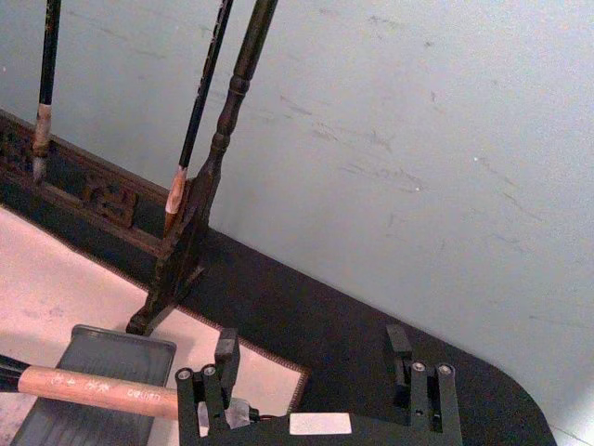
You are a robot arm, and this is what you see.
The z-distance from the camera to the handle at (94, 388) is 17.4 centimeters.
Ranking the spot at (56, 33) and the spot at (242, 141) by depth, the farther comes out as the spot at (242, 141).
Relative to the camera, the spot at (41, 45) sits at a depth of 45.7 centimeters.
